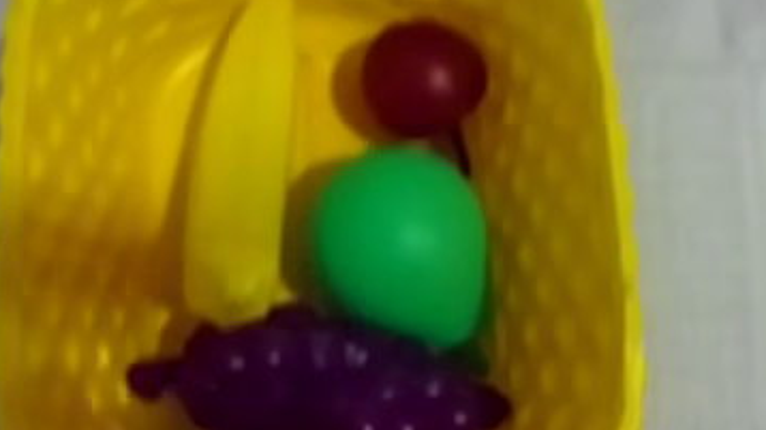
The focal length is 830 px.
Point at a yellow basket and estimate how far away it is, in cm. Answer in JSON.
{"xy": [75, 110], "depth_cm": 26.5}
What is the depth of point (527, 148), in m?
0.289
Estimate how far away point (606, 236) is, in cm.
24.4
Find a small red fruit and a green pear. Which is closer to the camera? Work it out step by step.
Small red fruit: pixel (422, 75), depth ≈ 30.6 cm
Green pear: pixel (401, 240), depth ≈ 27.8 cm
Comparison: 27.8 < 30.6
Answer: green pear
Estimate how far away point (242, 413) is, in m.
0.263
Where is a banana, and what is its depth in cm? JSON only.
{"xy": [242, 152], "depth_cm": 30.4}
